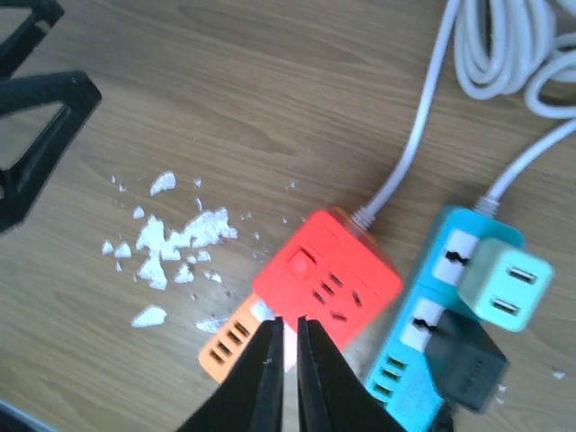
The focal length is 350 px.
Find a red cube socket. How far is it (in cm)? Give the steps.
Position in the image: (330, 276)
Endpoints: (287, 241), (370, 320)
Apparent size = √((370 − 287)² + (320 − 241)²) = 115 px
Real size ≈ 5.8 cm
Distance = focal length × real size / apparent size = 350 × 5.8 / 115 = 17.7 cm
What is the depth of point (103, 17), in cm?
29.8
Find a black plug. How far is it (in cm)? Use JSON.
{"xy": [466, 364], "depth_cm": 18.2}
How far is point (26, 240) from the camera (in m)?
0.336
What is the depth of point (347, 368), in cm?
6.4
